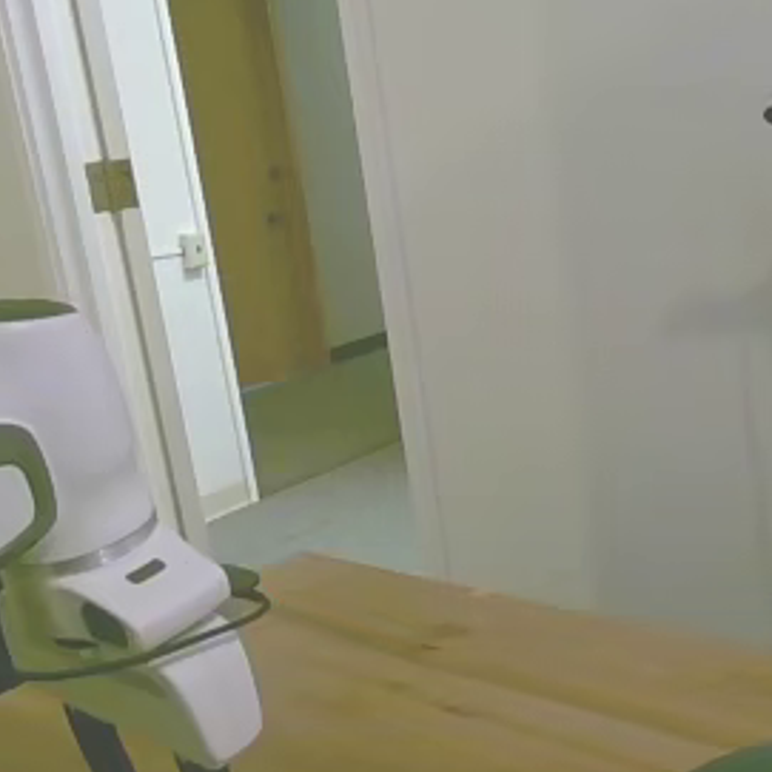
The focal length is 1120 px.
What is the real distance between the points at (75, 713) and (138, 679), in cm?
11.0
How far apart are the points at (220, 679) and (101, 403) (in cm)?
16.0
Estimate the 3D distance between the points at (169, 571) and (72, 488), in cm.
6.8
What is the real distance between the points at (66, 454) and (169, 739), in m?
0.171
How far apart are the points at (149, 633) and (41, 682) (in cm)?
17.4
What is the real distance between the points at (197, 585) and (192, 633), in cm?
2.6
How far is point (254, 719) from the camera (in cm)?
61.6
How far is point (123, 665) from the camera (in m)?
0.628
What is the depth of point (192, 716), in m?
0.588
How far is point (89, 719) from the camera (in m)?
0.697
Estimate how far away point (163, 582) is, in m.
0.596
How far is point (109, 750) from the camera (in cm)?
71.1
